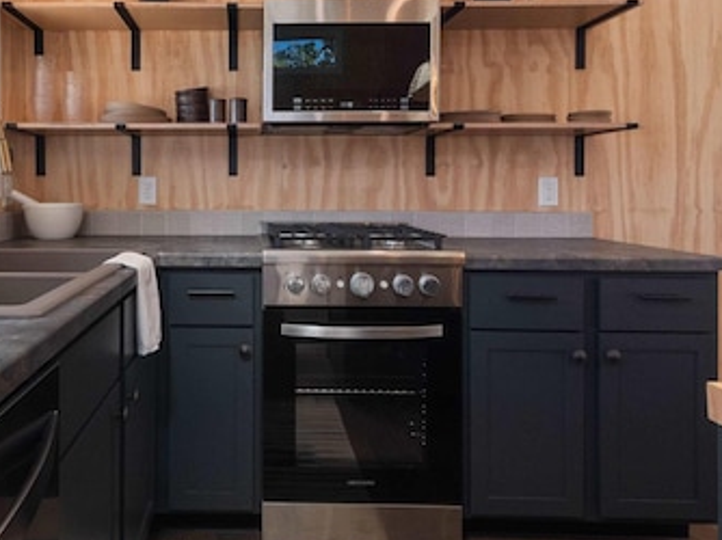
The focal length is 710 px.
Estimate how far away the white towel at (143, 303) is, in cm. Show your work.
Opposite edges: (121, 251), (157, 351)
True size ≈ 27.4 cm
Size in pixels = √((157 - 121)² + (351 - 251)²) = 106 px
Distance = focal length × true size / size in pixels = 710 × 27.4 / 106 = 183.5 cm
